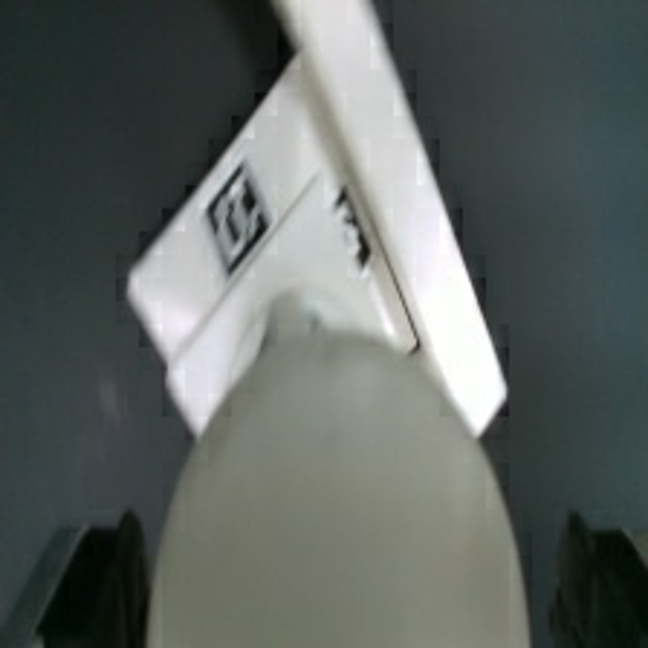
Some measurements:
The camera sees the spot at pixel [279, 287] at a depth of 17.4 centimeters.
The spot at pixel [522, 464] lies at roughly 23.4 centimeters from the camera.
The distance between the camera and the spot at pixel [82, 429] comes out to 19.0 centimeters.
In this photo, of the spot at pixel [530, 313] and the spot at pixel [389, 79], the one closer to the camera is the spot at pixel [389, 79].
